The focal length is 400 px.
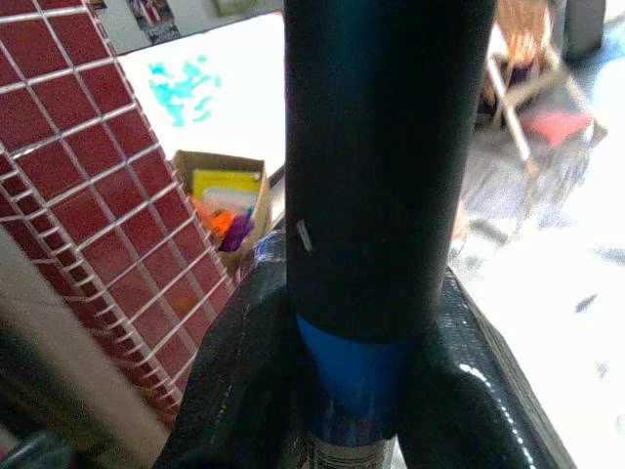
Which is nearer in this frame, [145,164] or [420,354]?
[420,354]

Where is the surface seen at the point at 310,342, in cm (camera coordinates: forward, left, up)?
(6.2, 0.0, -1.8)

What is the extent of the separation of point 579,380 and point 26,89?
3.925ft

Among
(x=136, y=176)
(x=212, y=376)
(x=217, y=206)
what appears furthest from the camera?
(x=217, y=206)

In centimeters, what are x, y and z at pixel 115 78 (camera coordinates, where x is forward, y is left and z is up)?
(44.5, 21.9, 16.8)

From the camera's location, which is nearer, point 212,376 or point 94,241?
point 212,376

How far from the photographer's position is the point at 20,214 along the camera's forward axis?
362mm

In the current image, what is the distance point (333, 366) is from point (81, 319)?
0.476 meters

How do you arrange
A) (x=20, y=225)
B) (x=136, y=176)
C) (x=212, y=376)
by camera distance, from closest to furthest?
(x=212, y=376)
(x=20, y=225)
(x=136, y=176)

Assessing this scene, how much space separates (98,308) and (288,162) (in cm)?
43.7

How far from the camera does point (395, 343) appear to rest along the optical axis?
2.35 inches

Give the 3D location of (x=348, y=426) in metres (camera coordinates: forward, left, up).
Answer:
(0.068, -0.006, -0.034)

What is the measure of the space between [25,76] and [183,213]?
216 mm

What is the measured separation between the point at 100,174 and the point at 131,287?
5.10 inches

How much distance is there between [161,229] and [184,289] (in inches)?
3.35

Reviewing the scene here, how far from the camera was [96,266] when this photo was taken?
41.8 centimetres

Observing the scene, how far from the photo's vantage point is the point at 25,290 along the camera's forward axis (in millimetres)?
472

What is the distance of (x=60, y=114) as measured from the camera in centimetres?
39.2

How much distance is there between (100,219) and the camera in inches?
16.66

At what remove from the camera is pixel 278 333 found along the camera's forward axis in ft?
0.198

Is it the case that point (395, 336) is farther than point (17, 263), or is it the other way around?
point (17, 263)

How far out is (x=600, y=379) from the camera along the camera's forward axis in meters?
0.950

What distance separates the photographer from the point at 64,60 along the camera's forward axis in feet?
1.308
